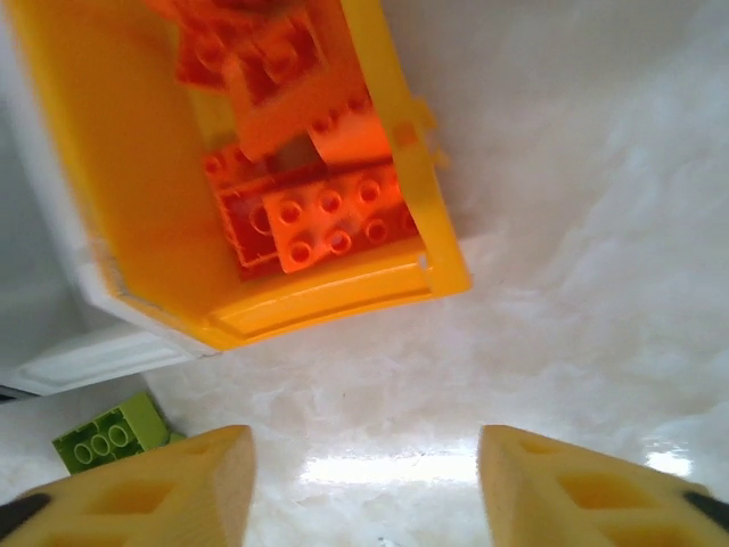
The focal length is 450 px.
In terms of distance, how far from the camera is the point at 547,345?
19.9cm

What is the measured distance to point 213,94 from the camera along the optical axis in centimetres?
21.5

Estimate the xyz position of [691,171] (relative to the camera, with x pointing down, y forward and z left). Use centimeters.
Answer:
(-4.1, 17.1, -12.7)

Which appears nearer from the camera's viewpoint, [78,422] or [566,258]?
[566,258]

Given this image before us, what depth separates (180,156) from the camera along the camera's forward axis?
0.657 ft

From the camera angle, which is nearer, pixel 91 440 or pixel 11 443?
pixel 91 440

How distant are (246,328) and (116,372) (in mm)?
83

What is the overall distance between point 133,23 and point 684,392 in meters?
0.28

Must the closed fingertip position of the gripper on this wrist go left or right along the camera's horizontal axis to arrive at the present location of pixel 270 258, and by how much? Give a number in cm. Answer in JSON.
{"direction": "left", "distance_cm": 4.0}

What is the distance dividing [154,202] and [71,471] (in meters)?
0.19

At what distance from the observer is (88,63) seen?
0.545 feet

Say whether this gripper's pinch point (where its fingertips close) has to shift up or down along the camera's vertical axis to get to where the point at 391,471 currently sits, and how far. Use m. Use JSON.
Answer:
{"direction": "down", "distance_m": 0.065}

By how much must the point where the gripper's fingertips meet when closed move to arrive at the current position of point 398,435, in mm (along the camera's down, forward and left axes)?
(45, 134, -16)

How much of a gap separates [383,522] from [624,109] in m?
0.23

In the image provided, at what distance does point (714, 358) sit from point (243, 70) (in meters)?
0.22

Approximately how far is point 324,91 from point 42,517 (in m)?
0.14

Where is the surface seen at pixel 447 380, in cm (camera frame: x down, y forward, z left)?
(4.9, 21.5, -3.9)

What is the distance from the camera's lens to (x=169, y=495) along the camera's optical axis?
0.213 feet

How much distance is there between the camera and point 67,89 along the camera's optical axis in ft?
0.51

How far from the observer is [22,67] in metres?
0.15

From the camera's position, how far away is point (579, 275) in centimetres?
19.0

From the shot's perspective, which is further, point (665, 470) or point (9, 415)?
point (9, 415)

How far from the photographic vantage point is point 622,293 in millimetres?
186

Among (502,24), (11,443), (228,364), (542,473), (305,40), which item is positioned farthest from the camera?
(11,443)

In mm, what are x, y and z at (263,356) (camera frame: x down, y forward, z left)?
(42, 240, 54)

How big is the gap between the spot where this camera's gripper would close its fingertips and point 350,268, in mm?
87

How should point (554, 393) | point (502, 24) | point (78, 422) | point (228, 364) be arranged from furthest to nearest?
point (78, 422)
point (228, 364)
point (554, 393)
point (502, 24)
